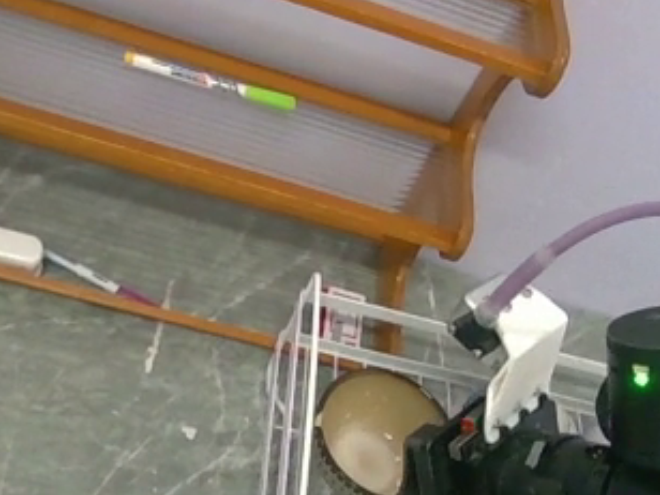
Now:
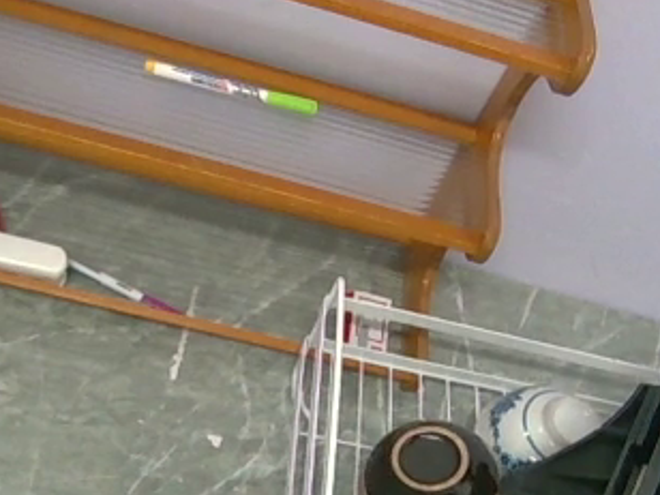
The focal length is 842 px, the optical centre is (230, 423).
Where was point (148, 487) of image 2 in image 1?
[123, 478]
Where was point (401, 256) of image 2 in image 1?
[375, 252]
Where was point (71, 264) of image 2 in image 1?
[47, 254]
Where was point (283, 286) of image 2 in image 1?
[258, 280]
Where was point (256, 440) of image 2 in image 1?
[230, 433]
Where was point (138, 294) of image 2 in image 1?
[114, 286]
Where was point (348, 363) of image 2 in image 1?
[322, 357]
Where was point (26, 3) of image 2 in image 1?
out of view
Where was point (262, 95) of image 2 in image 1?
[241, 89]
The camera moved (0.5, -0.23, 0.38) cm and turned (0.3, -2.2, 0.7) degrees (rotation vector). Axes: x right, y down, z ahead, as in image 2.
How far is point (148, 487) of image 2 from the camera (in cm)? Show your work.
Match in image 1: (123, 478)
Lens distortion: small
With the camera's turn undone = (123, 478) rotated by (-0.3, 2.2, -0.7) degrees = (156, 483)
Disparity in x = 156 - 148 = 8 px, too small to triangulate
Depth by eye ≈ 66.4 cm
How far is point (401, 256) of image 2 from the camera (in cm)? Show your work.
Match in image 1: (375, 252)
Lens distortion: small
With the camera's turn undone = (375, 252) rotated by (-0.3, 2.2, -0.7) degrees = (406, 253)
Disparity in x = 406 - 401 = 5 px, too small to triangulate
Depth by eye ≈ 84.4 cm
